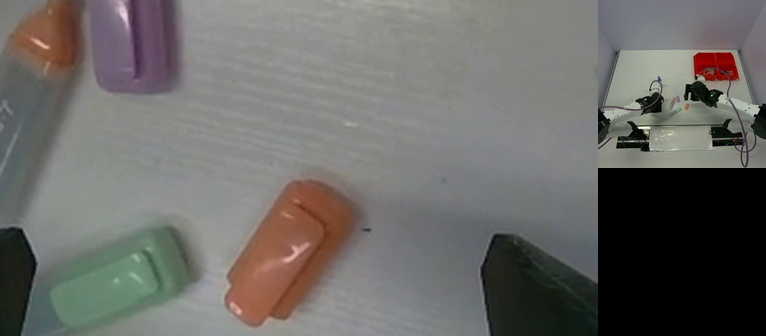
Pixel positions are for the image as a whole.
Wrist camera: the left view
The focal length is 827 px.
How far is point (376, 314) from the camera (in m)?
0.25
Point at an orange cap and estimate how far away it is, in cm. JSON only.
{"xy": [288, 251], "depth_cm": 24.4}
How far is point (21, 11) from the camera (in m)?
0.28
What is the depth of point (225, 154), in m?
0.26
